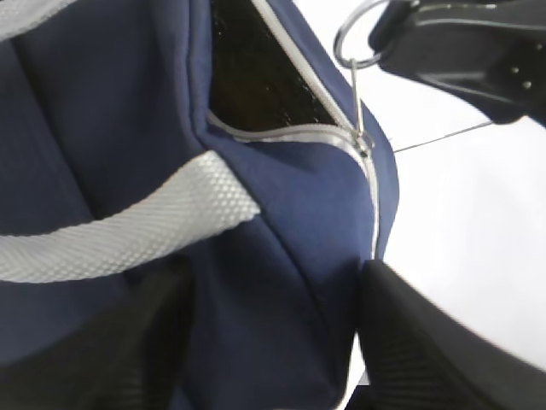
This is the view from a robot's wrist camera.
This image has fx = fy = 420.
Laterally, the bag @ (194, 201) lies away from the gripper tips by 2.3 cm left.
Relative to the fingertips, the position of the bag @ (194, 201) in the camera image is higher.
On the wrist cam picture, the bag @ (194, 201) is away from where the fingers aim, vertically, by 3.3 cm up.
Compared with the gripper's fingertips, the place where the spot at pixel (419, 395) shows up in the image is lower.
